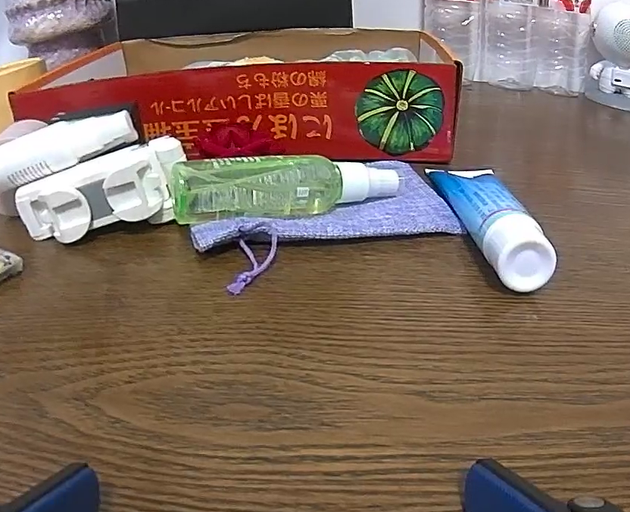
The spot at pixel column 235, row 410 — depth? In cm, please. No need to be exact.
around 18 centimeters
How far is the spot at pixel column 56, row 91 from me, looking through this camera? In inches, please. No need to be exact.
around 14 inches
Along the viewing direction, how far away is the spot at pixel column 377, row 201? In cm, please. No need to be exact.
around 31 centimeters
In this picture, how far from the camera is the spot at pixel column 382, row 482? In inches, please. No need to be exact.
around 6 inches
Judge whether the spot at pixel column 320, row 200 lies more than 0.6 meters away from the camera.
no
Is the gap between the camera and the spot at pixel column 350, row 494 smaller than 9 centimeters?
no
